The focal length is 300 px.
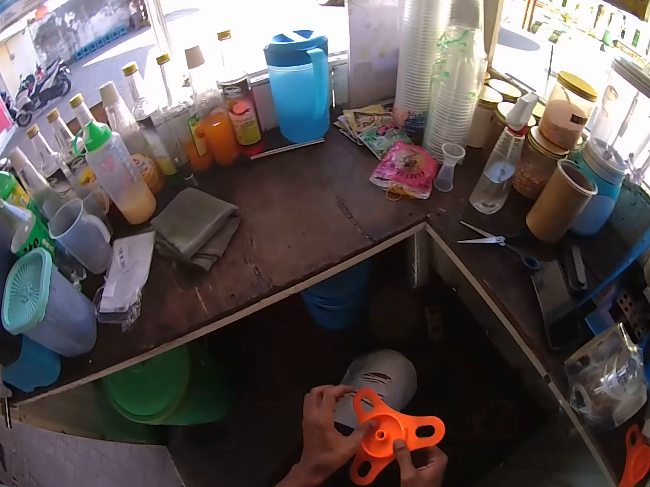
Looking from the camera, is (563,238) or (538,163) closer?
(563,238)

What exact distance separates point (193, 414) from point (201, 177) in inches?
29.86

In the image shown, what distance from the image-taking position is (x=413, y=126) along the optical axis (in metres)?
0.586

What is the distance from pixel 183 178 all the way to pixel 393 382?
589 mm

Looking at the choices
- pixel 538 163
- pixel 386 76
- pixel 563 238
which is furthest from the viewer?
pixel 386 76

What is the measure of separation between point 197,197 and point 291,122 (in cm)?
25.2

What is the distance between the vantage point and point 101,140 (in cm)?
39.3

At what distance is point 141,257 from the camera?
0.495 meters

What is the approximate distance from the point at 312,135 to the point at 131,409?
92.4 centimetres

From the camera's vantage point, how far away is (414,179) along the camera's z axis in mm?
527

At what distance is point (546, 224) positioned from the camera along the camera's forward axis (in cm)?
41.9

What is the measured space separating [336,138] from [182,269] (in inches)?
16.34

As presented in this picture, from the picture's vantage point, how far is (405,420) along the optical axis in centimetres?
36.5

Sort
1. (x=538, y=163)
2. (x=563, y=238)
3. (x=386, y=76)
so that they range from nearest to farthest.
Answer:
(x=563, y=238) < (x=538, y=163) < (x=386, y=76)

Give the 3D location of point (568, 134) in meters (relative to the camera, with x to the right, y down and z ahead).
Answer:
(0.442, -0.192, 0.384)

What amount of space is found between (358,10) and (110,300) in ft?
2.417

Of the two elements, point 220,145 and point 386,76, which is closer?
point 220,145

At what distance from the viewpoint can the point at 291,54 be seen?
458 millimetres

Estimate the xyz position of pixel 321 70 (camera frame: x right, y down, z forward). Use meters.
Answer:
(-0.008, -0.296, 0.454)

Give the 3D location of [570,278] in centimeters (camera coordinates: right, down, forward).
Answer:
(41.5, 6.6, 38.2)

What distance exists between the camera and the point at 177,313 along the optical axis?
0.426 m

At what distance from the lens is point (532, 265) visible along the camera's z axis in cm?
40.6
